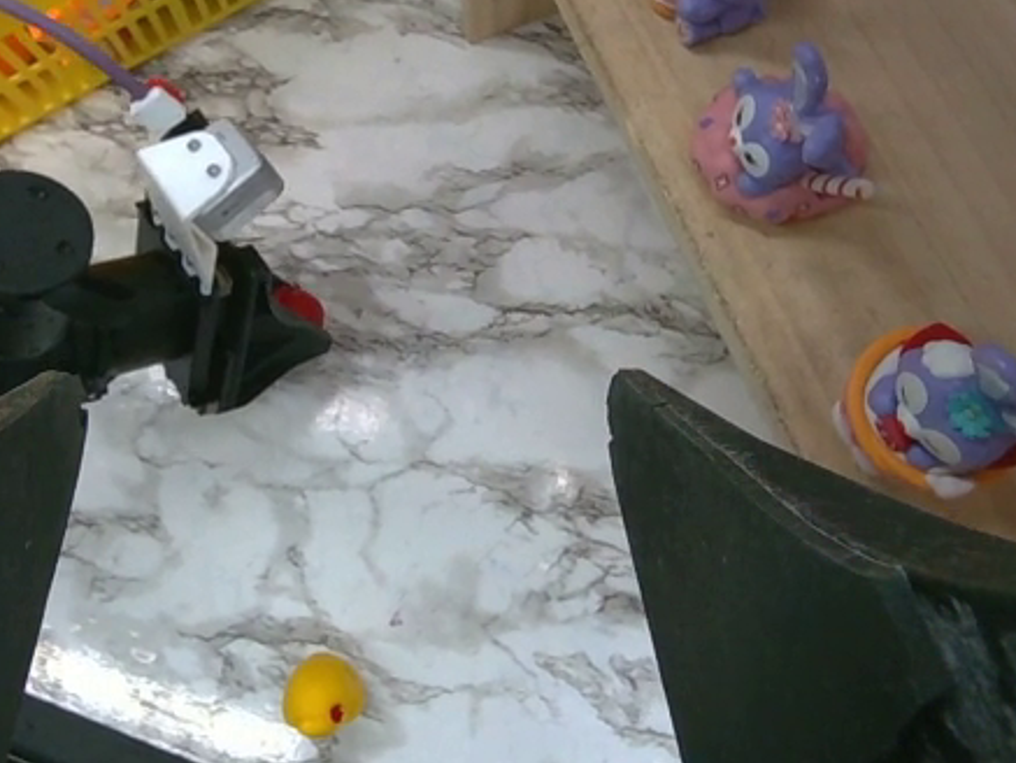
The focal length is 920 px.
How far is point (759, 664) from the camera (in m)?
0.09
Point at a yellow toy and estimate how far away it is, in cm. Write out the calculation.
Location: (322, 694)
Edge pixels: (286, 720), (354, 671)
Size in pixels = √((354 - 286)² + (720 - 671)²) = 84 px
True size ≈ 4.2 cm
Depth = focal length · true size / size in pixels = 920 · 4.2 / 84 = 46.0 cm
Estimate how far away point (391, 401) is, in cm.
56.2
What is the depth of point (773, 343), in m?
0.34
